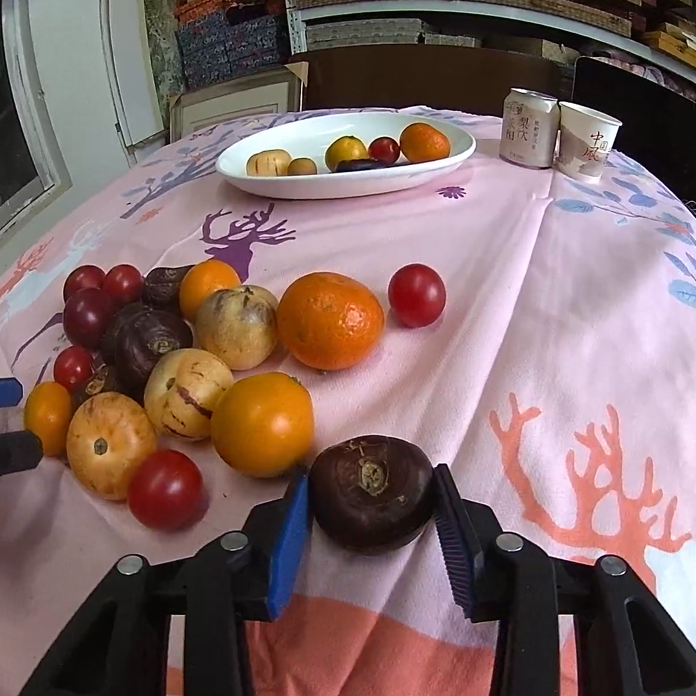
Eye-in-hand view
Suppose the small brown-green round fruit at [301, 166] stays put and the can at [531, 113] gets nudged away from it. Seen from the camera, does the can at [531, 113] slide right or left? Right
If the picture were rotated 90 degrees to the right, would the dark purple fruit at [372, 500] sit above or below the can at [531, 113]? Above
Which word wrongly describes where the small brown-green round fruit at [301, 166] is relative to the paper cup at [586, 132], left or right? Right
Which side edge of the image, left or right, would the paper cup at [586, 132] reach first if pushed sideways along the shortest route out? Right
